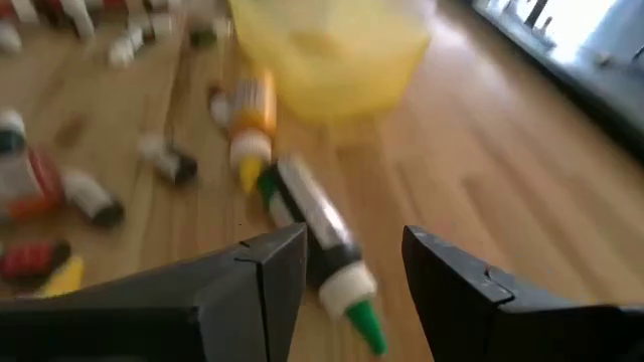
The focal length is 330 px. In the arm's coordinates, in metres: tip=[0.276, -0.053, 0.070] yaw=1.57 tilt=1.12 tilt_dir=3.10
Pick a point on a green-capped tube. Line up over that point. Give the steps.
Green-capped tube: at (321, 241)
Where the gripper would land: (338, 313)
Gap right in the image ≈ -0.010 m
Gap up in the image ≈ 0.030 m
Image right, in the arm's axes = (cos(yaw), sin(yaw)) = (cos(1.57), sin(1.57)) = (0.001, 1.000)
Image up, in the arm's axes = (-sin(yaw), cos(yaw)) = (-1.000, 0.001)
Move = gap right * image right + gap up * image up = -0.010 * (0.001, 1.000) + 0.030 * (-1.000, 0.001) = (-0.030, -0.010) m
Goal = tip + move = (0.276, -0.053) + (-0.030, -0.010) = (0.246, -0.063) m
Length of the move = sqrt((-0.030)^2 + (-0.010)^2) = 0.032 m
Lined up already (within 0.02 m)? 0.032 >= 0.02, so no
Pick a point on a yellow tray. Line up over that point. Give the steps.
Yellow tray: at (332, 50)
Where the gripper would land: (338, 313)
Gap right in the image ≈ -0.007 m
Gap up in the image ≈ 0.180 m
Image right, in the arm's axes = (cos(yaw), sin(yaw)) = (cos(1.57), sin(1.57)) = (0.001, 1.000)
Image up, in the arm's axes = (-sin(yaw), cos(yaw)) = (-1.000, 0.001)
Move = gap right * image right + gap up * image up = -0.007 * (0.001, 1.000) + 0.180 * (-1.000, 0.001) = (-0.180, -0.007) m
Goal = tip + move = (0.276, -0.053) + (-0.180, -0.007) = (0.096, -0.060) m
Length of the move = sqrt((-0.180)^2 + (-0.007)^2) = 0.180 m
Lined up already (within 0.02 m)? 0.180 >= 0.02, so no
